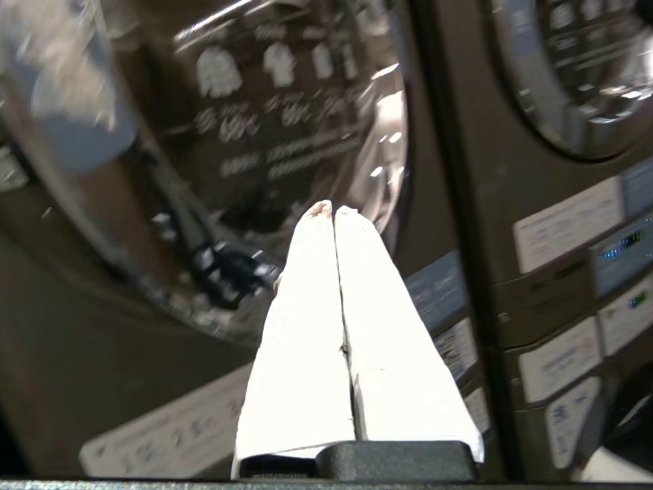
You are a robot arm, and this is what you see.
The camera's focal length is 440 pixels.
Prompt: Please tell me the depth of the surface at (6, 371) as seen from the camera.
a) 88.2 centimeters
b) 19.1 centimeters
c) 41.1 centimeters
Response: c) 41.1 centimeters

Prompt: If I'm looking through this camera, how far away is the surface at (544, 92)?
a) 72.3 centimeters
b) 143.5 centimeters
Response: a) 72.3 centimeters

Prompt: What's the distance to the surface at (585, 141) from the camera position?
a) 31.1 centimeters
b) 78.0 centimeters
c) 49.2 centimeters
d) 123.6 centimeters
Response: b) 78.0 centimeters

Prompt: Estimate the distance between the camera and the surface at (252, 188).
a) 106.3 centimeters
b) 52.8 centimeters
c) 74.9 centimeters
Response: b) 52.8 centimeters

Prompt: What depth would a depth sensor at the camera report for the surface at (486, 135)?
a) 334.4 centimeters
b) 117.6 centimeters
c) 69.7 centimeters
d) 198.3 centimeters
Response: c) 69.7 centimeters

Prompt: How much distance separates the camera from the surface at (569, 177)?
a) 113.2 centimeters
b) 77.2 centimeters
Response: b) 77.2 centimeters

